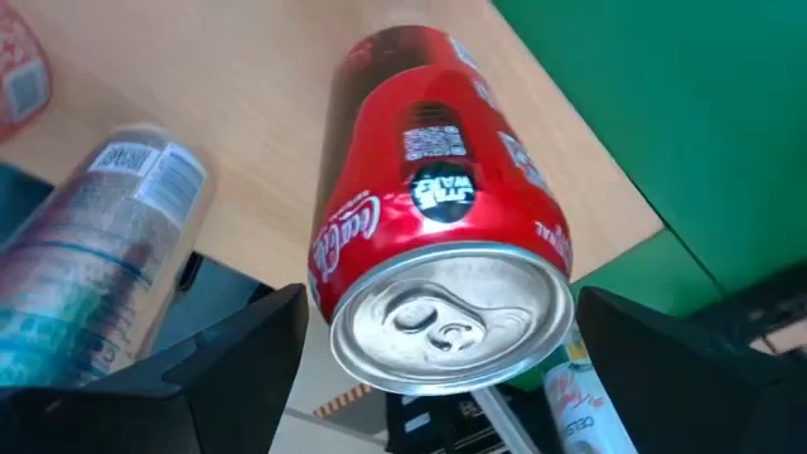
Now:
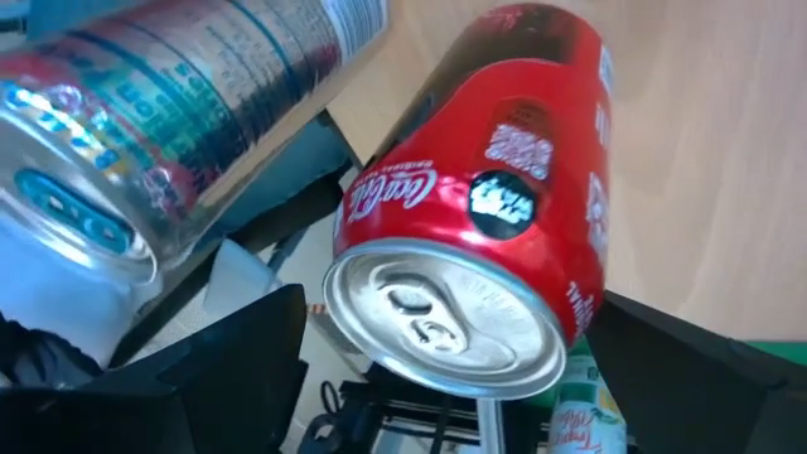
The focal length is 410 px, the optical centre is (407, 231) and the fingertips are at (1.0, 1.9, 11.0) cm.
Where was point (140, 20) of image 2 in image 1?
out of view
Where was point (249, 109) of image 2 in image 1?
[103, 318]
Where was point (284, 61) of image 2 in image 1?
[118, 262]
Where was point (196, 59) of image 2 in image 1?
[37, 309]
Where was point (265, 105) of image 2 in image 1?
[117, 306]
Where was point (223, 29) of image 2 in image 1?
[53, 272]
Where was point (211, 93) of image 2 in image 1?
[61, 328]
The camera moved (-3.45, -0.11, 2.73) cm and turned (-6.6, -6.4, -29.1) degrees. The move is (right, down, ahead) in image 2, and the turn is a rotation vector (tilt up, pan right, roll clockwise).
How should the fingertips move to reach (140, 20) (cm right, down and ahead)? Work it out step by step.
In image 1: out of view, so can't triangulate
Depth by eye ~ 9.0 cm
Right of the camera = (x - centre x) * depth / focal length = (140 - 407) * 9.0 / 410 = -5.9 cm
Down from the camera = (y - centre y) * depth / focal length = (20 - 231) * 9.0 / 410 = -4.6 cm
Offset = (right, down, depth) - fingertips = (-5.9, -4.6, 9.0) - (1.0, 1.9, 11.0) = (-6.9, -6.5, -2.0) cm
Between the fingers? no
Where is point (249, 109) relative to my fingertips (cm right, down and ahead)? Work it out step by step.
In image 1: (103, 318)
Lens distortion: small
Without the rotation = (103, 318) rotated by (6.6, 6.4, 29.1) degrees = (174, 131)
Parallax in x = 174 - 249 = -75 px
Pixels from centre = 174 - 407 = -233 px
Depth = (focal length * move right - pixels from centre * move ahead) / parallax = (410 * (-3.45) - (-233) * 2.73) / (-75) = (-1414.5 - (-636.09)) / (-75) = -778.41 / (-75) = 10.4 cm
Right of the camera = (x - centre x) * depth / focal length = (249 - 407) * 10.4 / 410 = -4.0 cm
Down from the camera = (y - centre y) * depth / focal length = (109 - 231) * 10.4 / 410 = -3.1 cm
Offset = (right, down, depth) - fingertips = (-4.0, -3.1, 10.4) - (1.0, 1.9, 11.0) = (-5.0, -5.0, -0.6) cm
Between the fingers? no
